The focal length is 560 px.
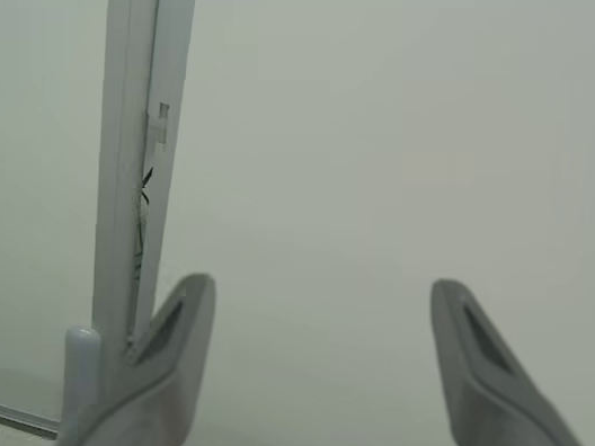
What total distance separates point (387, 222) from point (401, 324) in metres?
0.114

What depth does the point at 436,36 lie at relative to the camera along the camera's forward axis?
1.416 ft

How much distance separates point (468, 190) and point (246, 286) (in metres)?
0.232

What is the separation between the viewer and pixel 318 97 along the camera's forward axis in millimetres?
465

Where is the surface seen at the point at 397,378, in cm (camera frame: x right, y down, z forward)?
(10.6, 16.5, 57.2)

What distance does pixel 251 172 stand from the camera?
501 millimetres

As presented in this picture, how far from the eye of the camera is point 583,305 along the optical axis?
505 millimetres

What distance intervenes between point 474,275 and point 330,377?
19.2 centimetres

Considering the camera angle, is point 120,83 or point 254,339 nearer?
point 120,83

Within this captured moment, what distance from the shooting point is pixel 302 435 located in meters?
0.625

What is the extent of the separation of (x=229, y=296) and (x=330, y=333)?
0.362 feet

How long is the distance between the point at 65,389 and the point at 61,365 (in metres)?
0.029

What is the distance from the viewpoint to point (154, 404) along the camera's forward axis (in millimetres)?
79

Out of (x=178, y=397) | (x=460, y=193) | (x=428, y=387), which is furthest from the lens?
(x=428, y=387)

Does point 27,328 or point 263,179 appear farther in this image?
point 27,328

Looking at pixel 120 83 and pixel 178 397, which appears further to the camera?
pixel 120 83

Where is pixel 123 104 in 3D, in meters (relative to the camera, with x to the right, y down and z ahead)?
(-0.150, -0.103, 0.495)

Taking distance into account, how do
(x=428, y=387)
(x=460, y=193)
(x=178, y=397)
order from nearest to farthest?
(x=178, y=397)
(x=460, y=193)
(x=428, y=387)

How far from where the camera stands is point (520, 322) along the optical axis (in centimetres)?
52.2

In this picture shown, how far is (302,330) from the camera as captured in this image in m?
0.564

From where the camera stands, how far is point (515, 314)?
0.520 m

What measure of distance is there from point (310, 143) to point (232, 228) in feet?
0.369

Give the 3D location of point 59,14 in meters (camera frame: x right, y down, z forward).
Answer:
(-0.193, -0.170, 0.469)
